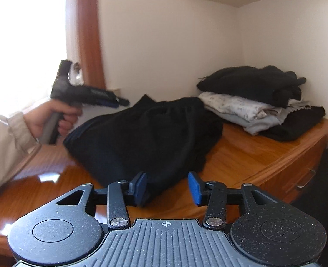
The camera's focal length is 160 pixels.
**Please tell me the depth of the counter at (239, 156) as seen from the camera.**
10.0 inches

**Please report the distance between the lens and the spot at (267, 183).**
7.7 inches

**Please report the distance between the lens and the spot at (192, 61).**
21.7 inches

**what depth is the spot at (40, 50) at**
17.8 inches

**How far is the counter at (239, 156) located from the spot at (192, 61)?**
16.7 inches

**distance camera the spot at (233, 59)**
23.7 inches

